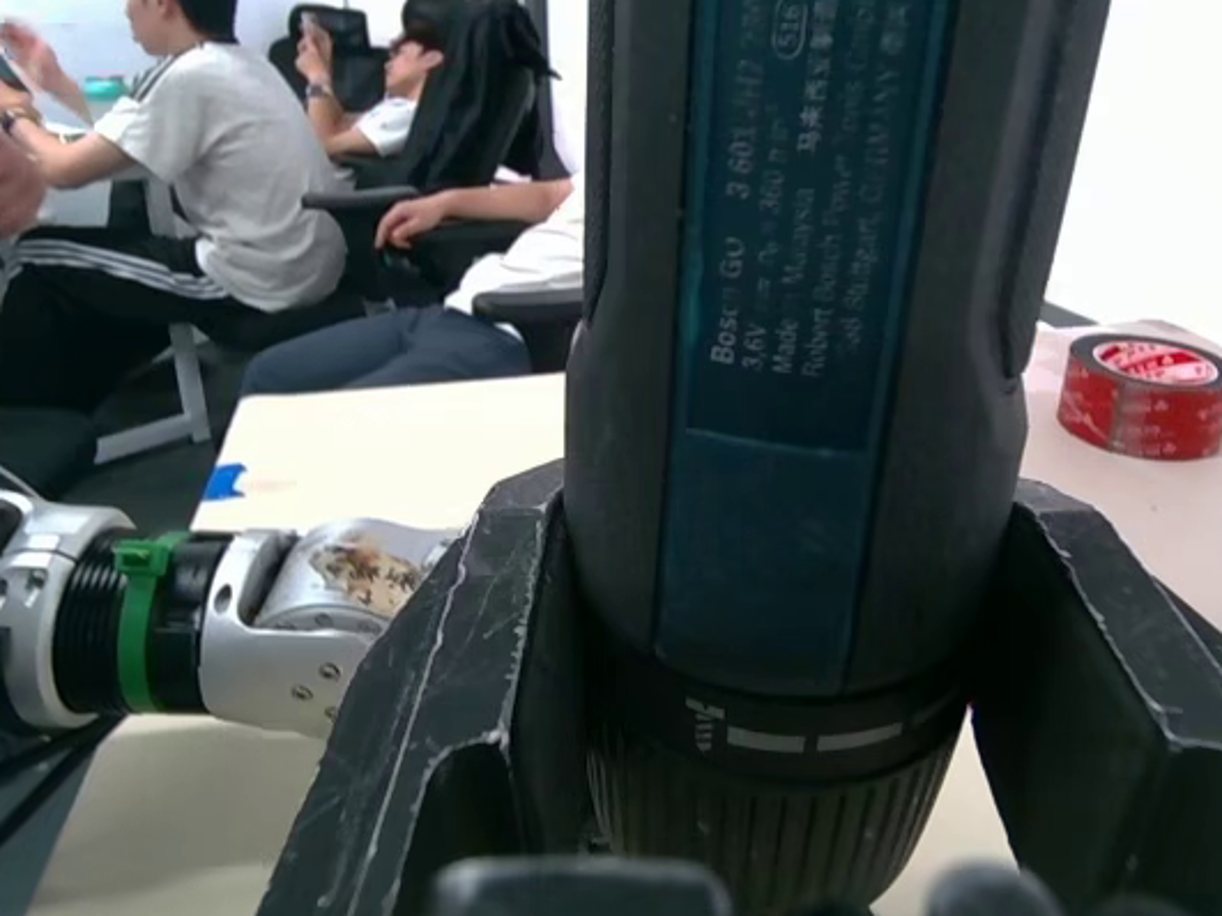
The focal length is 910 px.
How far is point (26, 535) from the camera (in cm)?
27.7
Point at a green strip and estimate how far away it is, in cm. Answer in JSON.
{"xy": [143, 562], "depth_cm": 27.1}
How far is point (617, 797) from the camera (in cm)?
8.1
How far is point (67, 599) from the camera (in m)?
0.267
